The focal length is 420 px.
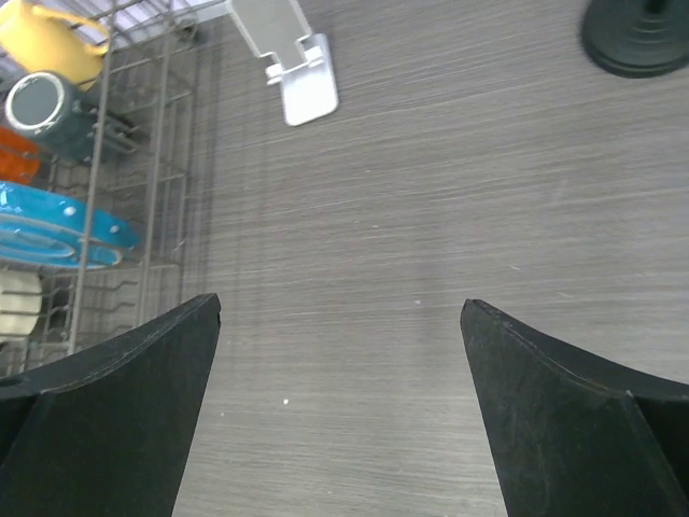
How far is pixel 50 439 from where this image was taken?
6.5 cm

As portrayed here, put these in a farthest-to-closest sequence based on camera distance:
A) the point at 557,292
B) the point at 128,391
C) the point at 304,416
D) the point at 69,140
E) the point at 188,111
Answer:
the point at 188,111, the point at 69,140, the point at 304,416, the point at 557,292, the point at 128,391

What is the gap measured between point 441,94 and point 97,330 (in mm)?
519

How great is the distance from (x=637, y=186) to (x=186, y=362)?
401 millimetres

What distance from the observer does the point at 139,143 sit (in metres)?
0.584

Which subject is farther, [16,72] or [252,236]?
[16,72]

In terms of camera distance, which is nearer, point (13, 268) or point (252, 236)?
point (252, 236)

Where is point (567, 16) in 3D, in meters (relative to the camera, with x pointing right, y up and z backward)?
(0.222, 0.242, -0.418)

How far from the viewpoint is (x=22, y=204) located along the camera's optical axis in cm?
35.2

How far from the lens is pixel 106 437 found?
8.0 cm

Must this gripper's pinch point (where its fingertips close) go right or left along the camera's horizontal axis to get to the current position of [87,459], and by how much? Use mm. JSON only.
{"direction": "left", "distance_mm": 43}

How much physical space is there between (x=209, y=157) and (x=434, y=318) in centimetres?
35.0

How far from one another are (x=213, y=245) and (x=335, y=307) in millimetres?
179

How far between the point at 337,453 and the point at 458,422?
12.2cm

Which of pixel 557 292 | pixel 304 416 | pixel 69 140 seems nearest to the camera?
pixel 557 292

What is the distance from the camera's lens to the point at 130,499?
0.296ft

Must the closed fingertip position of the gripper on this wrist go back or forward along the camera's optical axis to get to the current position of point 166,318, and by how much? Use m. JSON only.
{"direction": "back", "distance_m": 0.031}

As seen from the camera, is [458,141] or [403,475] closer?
[403,475]

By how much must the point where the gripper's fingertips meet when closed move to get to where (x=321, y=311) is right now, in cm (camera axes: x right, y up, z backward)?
(-2.3, -3.9, -29.8)

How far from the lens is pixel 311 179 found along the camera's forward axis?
48.4cm

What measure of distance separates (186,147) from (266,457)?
0.398m

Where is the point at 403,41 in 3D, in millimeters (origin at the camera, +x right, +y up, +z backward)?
(65, 247, -478)

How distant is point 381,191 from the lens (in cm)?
45.1

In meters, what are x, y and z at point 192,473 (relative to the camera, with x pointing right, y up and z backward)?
(-0.170, -0.238, -0.462)

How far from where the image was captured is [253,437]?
44.6cm

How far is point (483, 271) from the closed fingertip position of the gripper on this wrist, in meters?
0.282

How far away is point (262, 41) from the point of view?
0.451 m
